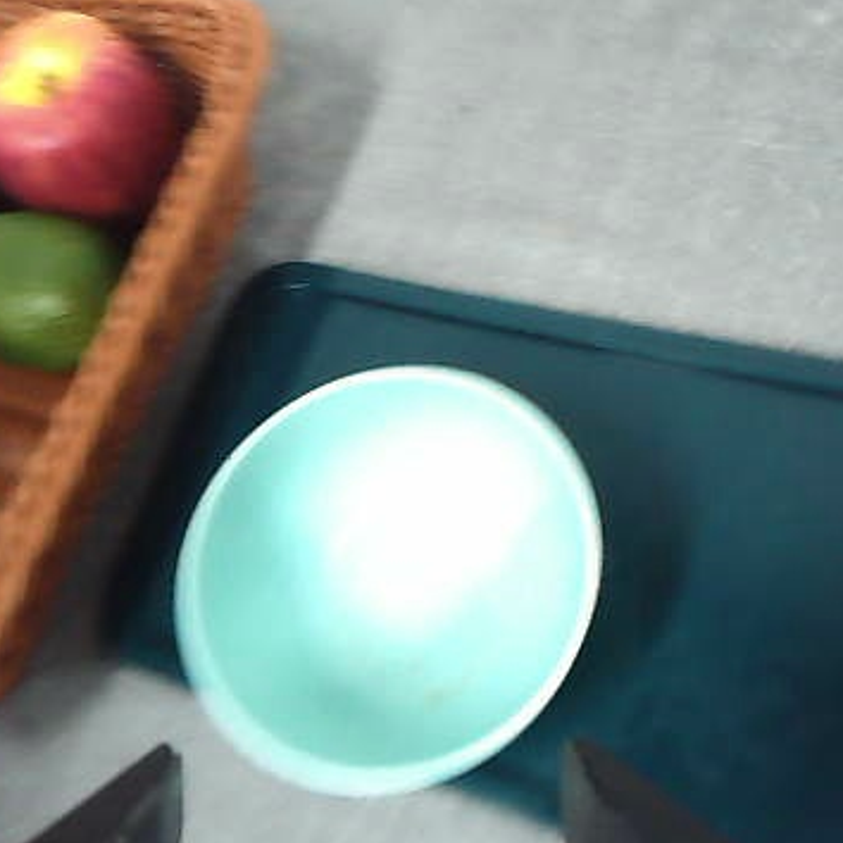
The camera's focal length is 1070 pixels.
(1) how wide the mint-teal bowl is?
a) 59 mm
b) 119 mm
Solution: b) 119 mm
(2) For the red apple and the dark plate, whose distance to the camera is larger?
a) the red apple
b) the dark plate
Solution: a) the red apple
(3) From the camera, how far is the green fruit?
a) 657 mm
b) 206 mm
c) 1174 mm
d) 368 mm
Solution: d) 368 mm
